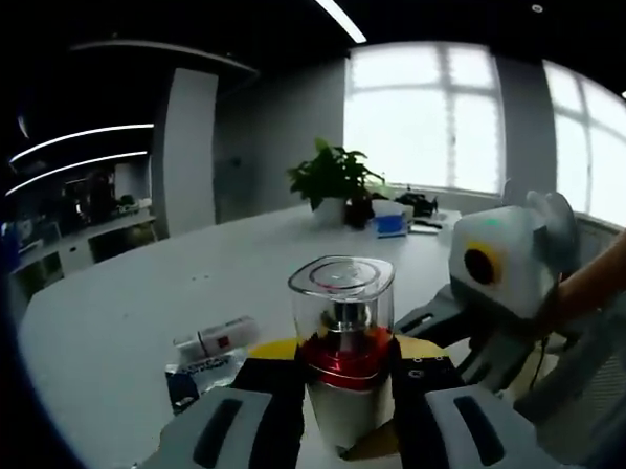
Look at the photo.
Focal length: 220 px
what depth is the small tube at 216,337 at About 247 millimeters
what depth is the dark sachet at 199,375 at About 201 millimeters
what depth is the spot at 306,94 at About 2366 millimeters
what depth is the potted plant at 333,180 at About 895 millimeters
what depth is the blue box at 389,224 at About 751 millimeters
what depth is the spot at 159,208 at About 2209 millimeters
